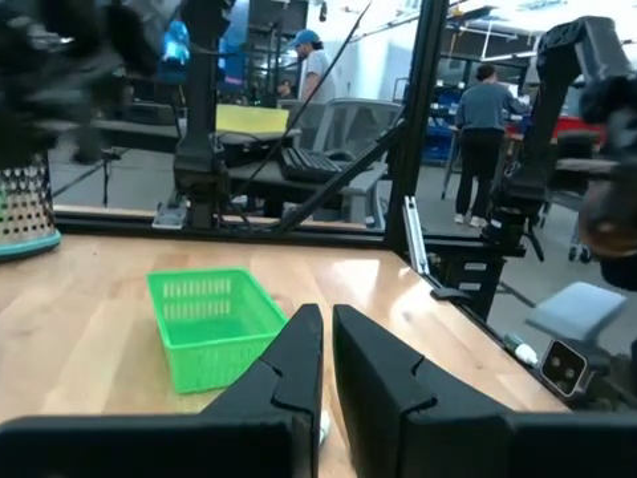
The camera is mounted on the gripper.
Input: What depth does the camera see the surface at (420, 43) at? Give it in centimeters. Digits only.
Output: 73
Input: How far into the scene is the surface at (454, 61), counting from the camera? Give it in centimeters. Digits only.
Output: 447
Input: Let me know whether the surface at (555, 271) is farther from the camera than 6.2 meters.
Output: no
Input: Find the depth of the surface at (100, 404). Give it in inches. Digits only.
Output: 13
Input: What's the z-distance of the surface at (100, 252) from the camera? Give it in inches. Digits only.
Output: 25
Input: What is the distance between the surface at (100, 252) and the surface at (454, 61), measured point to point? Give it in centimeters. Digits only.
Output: 458
